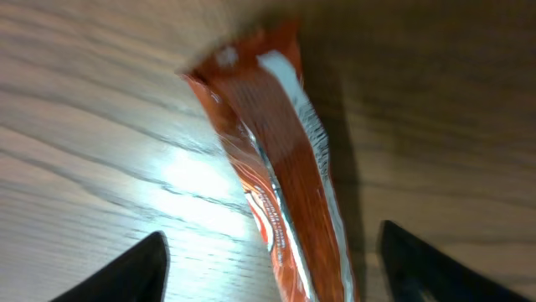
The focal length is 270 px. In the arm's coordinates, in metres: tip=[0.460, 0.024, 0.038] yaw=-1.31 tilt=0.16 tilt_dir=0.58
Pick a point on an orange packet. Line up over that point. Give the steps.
Orange packet: at (315, 280)
Going straight down, the gripper lands at: (270, 195)
Offset right in the picture ≈ 0.020 m
Offset up in the picture ≈ -0.018 m
Picture right, in the arm's axes = (cos(yaw), sin(yaw)) = (cos(-1.31), sin(-1.31)) = (0.258, -0.966)
Picture up, in the arm's axes = (-sin(yaw), cos(yaw)) = (0.966, 0.258)
Move = offset right * picture right + offset up * picture up = 0.020 * (0.258, -0.966) + (-0.018) * (0.966, 0.258) = (-0.012, -0.024) m
New position = tip + move = (0.460, 0.024) + (-0.012, -0.024) = (0.448, 0.000) m
Distance to move = sqrt((-0.012)^2 + (-0.024)^2) = 0.027 m
Lined up to begin with (within 0.02 m)? 0.027 >= 0.02, so no
